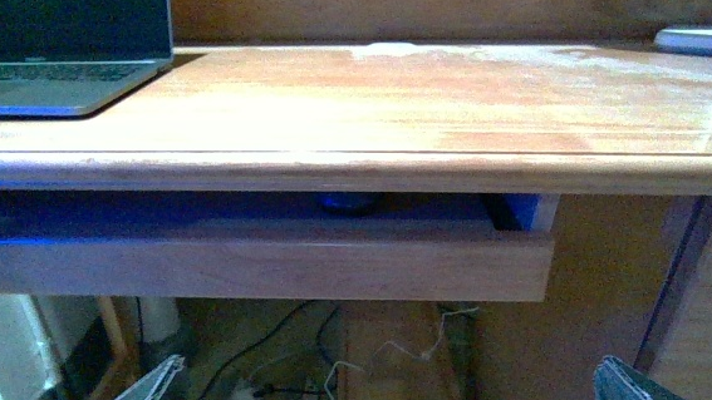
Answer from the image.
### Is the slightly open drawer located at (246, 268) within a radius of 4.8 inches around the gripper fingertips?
no

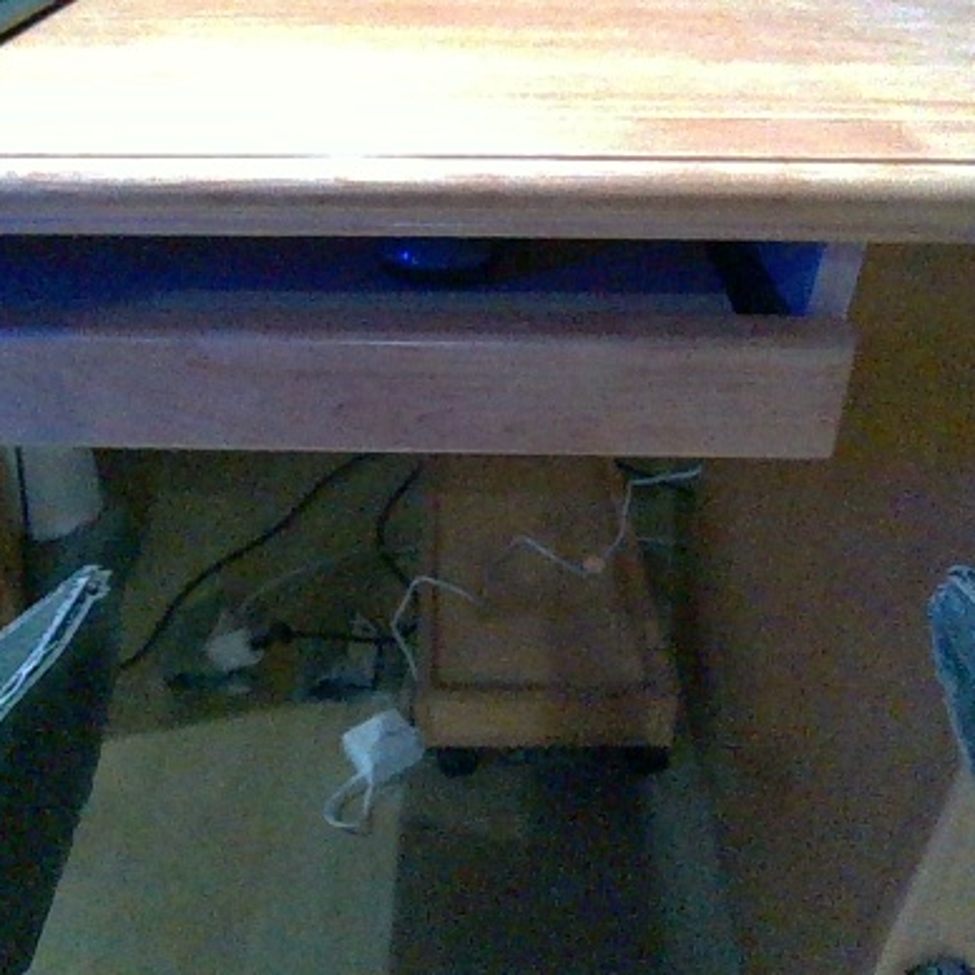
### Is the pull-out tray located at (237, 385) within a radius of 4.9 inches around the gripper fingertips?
no

